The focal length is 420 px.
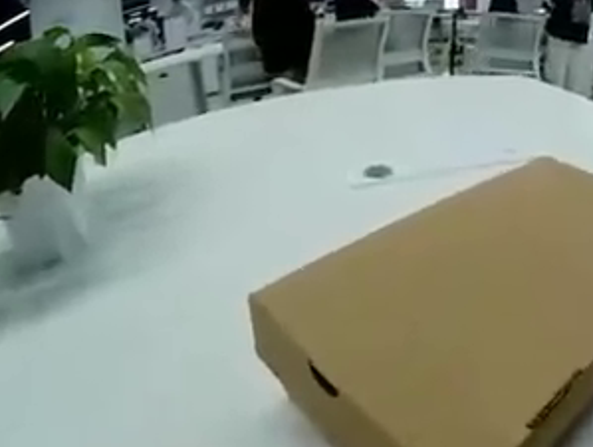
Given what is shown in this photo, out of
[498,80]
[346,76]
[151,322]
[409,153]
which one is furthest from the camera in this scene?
[346,76]

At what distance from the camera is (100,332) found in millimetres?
380

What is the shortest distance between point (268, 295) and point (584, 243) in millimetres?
192

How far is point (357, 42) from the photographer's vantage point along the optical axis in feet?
6.67

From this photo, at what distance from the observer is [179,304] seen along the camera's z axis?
1.283ft

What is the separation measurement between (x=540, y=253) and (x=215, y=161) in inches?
23.15

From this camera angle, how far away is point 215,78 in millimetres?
3332

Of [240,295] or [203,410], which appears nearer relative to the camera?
[203,410]

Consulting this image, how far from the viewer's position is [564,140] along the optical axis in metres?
0.61

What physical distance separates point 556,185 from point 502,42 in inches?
126.87

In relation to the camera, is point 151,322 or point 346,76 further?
point 346,76

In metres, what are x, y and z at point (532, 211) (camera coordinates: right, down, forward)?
(0.158, -0.012, 0.253)

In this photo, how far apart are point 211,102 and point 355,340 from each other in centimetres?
348.1

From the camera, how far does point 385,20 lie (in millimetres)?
2016

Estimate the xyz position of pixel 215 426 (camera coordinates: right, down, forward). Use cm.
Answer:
(-6.5, 13.3, 26.5)

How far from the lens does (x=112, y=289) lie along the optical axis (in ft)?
1.44

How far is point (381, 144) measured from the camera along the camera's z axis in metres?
0.66
